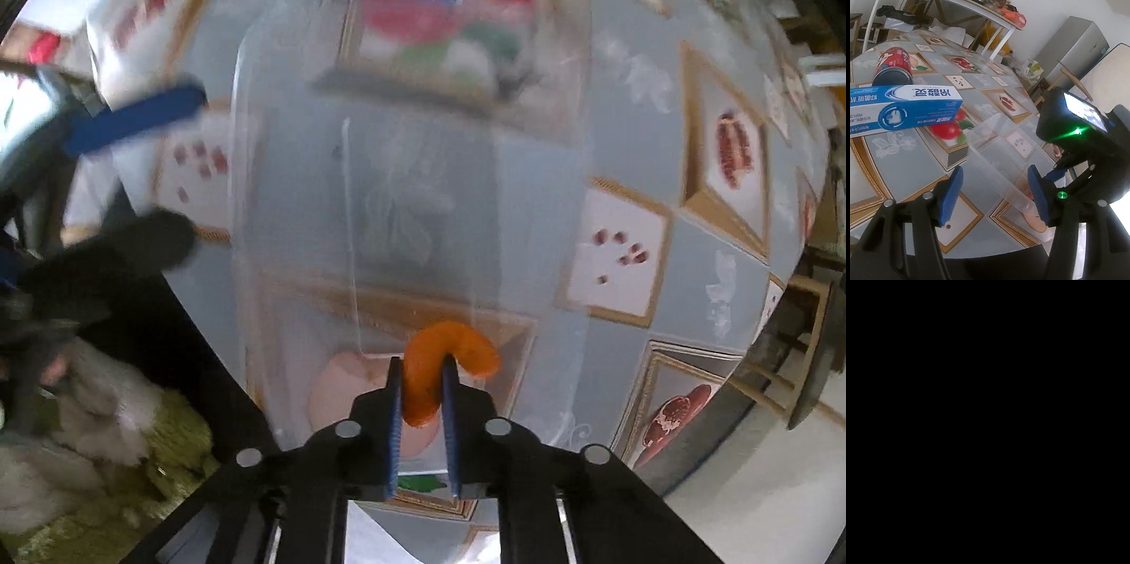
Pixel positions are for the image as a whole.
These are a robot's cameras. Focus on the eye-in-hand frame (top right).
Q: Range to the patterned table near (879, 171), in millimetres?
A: 116 mm
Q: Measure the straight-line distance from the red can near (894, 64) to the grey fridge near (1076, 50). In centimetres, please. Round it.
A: 214 cm
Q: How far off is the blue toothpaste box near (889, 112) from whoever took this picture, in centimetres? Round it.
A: 13 cm
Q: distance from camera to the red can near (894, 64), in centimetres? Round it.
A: 13 cm
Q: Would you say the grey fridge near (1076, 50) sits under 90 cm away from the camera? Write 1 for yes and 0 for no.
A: 0
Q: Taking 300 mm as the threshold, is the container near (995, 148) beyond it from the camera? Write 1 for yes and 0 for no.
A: 0
